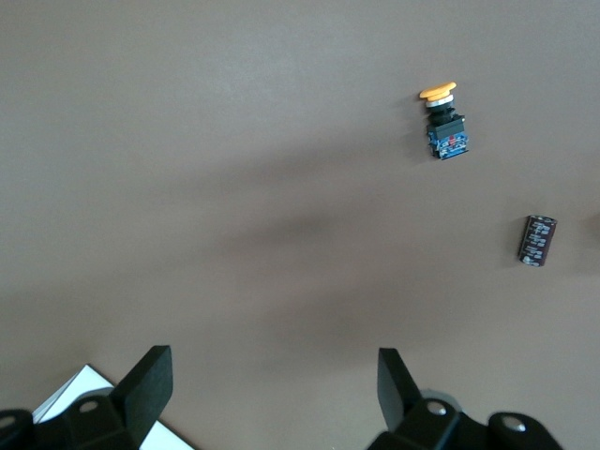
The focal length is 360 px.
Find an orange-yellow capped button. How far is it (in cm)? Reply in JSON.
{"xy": [443, 122], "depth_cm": 40.8}
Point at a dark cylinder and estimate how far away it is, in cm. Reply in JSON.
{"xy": [538, 240], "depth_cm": 45.8}
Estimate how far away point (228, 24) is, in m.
0.391
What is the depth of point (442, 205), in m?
0.464
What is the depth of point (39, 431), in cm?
10.4
